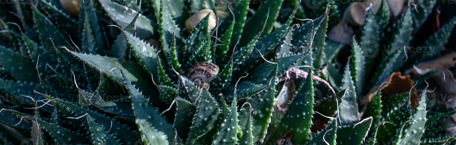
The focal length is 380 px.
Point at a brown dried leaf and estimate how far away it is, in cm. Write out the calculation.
Location: (395, 88)
Edge pixels: (370, 89), (416, 88)
Size in the image = √((416 − 370)² + (89 − 88)²) = 46 px
Physical size ≈ 4.1 cm
Depth = focal length × physical size / size in the image = 380 × 4.1 / 46 = 33.9 cm
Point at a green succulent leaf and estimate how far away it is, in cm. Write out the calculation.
Location: (116, 75)
Edge pixels: (69, 51), (157, 91)
Size in the image = √((157 − 69)² + (91 − 51)²) = 97 px
Physical size ≈ 6.6 cm
Depth = focal length × physical size / size in the image = 380 × 6.6 / 97 = 25.9 cm
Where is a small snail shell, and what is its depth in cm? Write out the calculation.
Location: (202, 73)
Edge pixels: (188, 78), (218, 68)
Size in the image = √((218 − 188)² + (78 − 68)²) = 32 px
Physical size ≈ 2.1 cm
Depth = focal length × physical size / size in the image = 380 × 2.1 / 32 = 24.9 cm
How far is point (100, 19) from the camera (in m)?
0.315
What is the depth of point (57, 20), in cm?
34.2
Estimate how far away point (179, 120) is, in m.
0.246
